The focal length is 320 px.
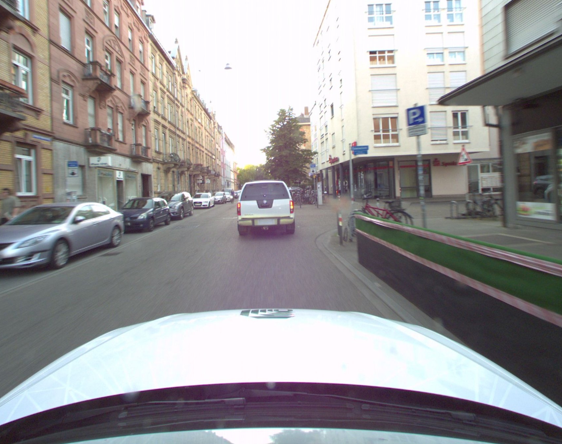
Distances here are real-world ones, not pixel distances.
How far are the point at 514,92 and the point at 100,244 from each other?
11.6 metres

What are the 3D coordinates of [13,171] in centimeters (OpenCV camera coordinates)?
(-1013, -186, 1136)

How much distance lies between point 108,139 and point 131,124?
494cm

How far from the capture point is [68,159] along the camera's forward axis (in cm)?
1408

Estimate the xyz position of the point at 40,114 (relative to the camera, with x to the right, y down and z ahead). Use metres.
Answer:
(-10.34, -4.54, 12.73)

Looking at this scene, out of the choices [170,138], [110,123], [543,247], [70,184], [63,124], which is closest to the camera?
[543,247]

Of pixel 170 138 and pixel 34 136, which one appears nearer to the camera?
pixel 34 136

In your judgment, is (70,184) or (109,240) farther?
(70,184)

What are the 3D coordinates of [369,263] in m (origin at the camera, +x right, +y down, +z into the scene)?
(1.60, 0.72, 6.12)

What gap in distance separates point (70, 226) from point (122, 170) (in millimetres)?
14623

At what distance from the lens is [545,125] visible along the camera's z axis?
316 inches

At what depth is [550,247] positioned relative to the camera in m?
6.71

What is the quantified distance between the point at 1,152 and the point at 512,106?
16.3 meters

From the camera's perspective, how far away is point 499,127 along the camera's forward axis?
942 cm

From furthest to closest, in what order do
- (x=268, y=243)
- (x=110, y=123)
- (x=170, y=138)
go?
(x=170, y=138) → (x=110, y=123) → (x=268, y=243)

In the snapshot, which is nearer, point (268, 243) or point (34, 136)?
point (268, 243)

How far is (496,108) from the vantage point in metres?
9.33

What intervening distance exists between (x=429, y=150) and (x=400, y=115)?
3131 mm

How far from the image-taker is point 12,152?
11278mm

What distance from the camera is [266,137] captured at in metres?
44.9

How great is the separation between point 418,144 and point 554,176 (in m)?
15.5

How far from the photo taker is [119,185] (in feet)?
68.4

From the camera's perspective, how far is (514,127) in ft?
29.3
